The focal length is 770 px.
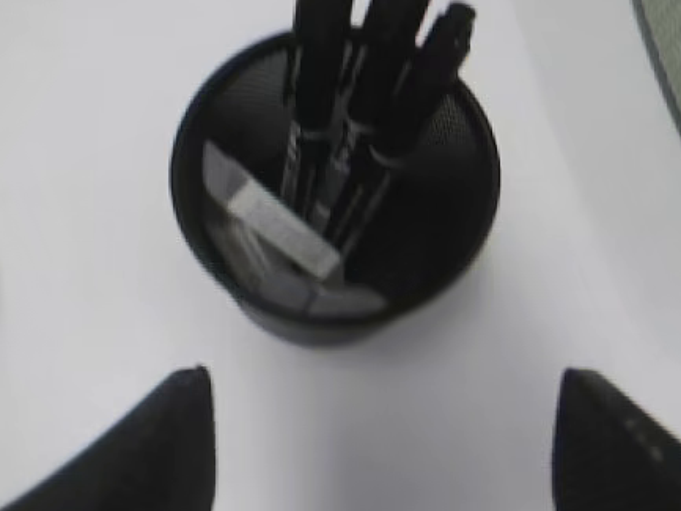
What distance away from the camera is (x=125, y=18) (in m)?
0.30

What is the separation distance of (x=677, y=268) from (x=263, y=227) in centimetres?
17.9

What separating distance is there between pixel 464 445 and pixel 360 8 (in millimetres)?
174

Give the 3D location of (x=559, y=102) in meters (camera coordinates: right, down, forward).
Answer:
(0.088, -0.061, 0.307)

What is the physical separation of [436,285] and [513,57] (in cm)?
15.6

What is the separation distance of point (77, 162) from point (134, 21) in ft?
0.20

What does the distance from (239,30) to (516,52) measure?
11.2cm

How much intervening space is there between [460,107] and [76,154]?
155mm

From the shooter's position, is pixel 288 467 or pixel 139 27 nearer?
pixel 288 467

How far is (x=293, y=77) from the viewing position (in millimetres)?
186

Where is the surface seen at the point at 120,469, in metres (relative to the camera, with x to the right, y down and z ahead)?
(-0.025, 0.024, 0.089)

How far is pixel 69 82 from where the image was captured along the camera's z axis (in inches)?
11.56

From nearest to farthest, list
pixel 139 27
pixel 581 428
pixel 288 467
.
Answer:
pixel 581 428 → pixel 288 467 → pixel 139 27

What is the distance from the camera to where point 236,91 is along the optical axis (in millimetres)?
193

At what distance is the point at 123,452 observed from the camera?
9.3cm

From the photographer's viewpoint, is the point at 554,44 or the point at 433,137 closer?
the point at 433,137

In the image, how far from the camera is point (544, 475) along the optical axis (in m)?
0.28

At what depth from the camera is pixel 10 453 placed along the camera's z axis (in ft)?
0.88

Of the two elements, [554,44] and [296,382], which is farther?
[554,44]

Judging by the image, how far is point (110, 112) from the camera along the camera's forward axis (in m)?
0.29

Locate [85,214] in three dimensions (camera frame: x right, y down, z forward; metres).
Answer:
(-0.092, -0.015, 0.284)

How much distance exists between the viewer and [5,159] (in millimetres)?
286

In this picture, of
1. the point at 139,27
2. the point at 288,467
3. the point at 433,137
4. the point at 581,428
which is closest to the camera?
the point at 581,428
